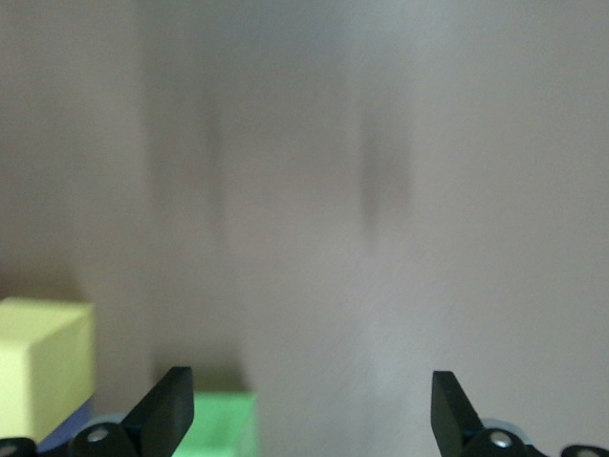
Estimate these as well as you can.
A list of the two items meant to run from right to left was accidentally written left to right. Which item heads that mistaken list, the yellow block located at (x=47, y=362) or the green block located at (x=217, y=453)?
=> the yellow block
If the yellow block located at (x=47, y=362) slid a bit rightward in the camera's view, would the room between it and the gripper become smaller or larger?
=> smaller
If the green block located at (x=217, y=453) were pushed farther away from the gripper in the camera view, which side of the gripper would it end up on, right or left?
=> left
